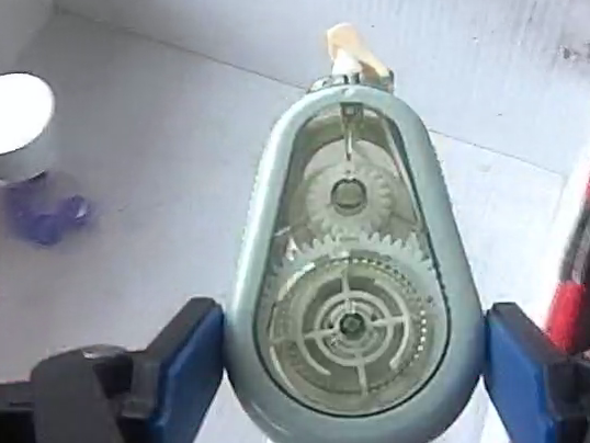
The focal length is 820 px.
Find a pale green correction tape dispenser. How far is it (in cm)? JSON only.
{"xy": [348, 257], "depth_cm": 13.9}
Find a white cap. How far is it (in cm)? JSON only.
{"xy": [7, 126], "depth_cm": 28.4}
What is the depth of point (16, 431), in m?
0.086
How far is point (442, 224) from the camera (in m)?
0.142
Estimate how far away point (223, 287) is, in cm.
32.5
